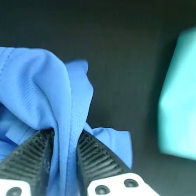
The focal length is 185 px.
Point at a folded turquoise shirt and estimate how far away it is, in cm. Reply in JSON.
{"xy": [183, 102], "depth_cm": 19.7}
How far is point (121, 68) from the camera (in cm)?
22.2
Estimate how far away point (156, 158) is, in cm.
21.7
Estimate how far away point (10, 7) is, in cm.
22.8
